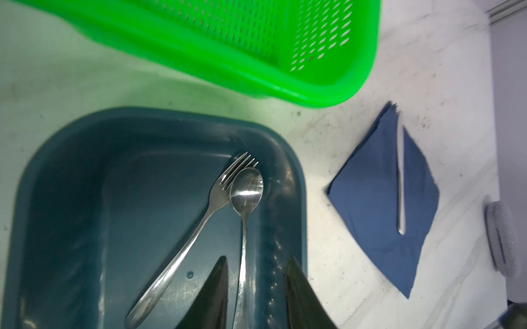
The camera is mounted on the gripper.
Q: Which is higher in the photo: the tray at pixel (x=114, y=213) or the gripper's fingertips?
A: The tray at pixel (x=114, y=213)
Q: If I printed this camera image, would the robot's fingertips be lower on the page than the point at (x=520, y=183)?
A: Yes
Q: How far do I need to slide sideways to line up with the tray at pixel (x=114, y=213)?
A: Left by 11.6 centimetres
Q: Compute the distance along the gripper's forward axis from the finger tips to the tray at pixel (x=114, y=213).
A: 5.7 centimetres
